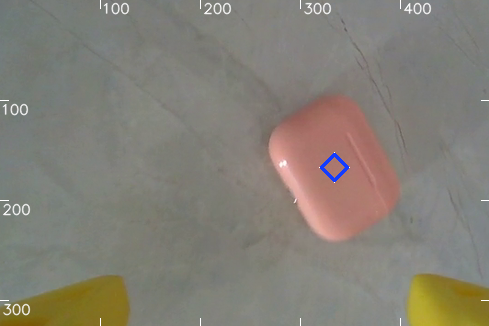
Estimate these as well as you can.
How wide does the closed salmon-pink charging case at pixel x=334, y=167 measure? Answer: approximately 4.3 cm
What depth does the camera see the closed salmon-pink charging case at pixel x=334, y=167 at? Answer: approximately 14.9 cm
